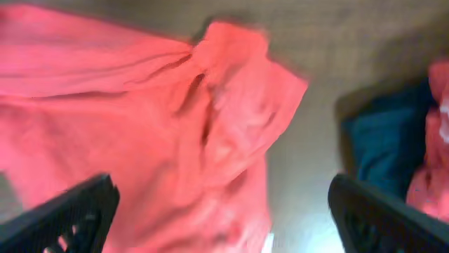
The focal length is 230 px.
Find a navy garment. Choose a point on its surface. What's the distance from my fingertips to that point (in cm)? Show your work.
Where the fingertips would meet: at (221, 209), depth ≈ 9.5 cm
Navy garment: at (386, 130), depth ≈ 26.1 cm
Ahead = object depth - fingertip depth = 26.1 - 9.5 = 16.6 cm
Right of the fingertips ≈ 19.0 cm
Down from the fingertips ≈ -2.9 cm
Total distance = √(ahead² + right² + down²) = √(16.6² + 19.0² + (-2.9)²) = 25.4 cm
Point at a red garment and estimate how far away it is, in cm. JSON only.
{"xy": [137, 106], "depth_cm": 35.4}
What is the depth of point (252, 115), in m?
0.324
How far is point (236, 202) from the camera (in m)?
0.332
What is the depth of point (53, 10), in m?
0.373
